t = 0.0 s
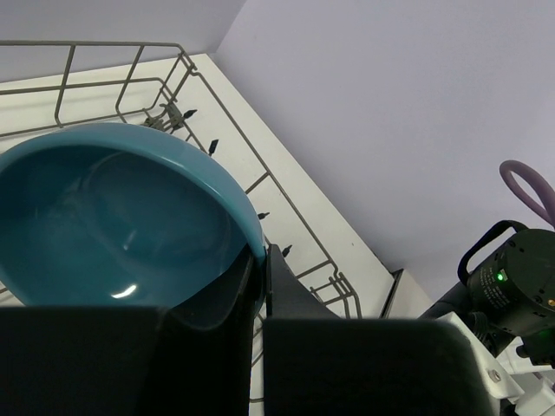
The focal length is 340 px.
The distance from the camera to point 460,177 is 68cm.
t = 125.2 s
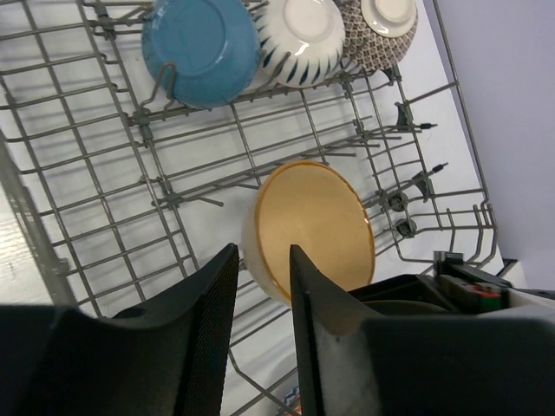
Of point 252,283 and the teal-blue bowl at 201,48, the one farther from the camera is point 252,283.
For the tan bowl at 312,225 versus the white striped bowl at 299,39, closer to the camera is the tan bowl.
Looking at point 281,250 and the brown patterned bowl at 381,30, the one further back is the brown patterned bowl at 381,30.
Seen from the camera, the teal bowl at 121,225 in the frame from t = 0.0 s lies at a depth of 17cm.
